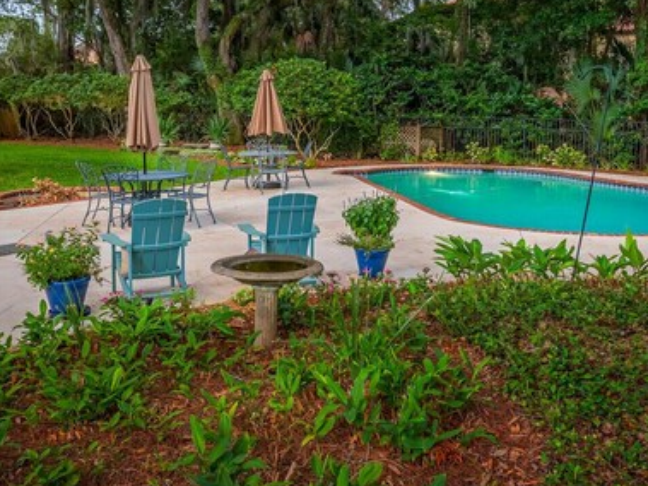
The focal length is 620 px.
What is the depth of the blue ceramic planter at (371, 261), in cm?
546.5
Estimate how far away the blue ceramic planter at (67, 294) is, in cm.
440.2
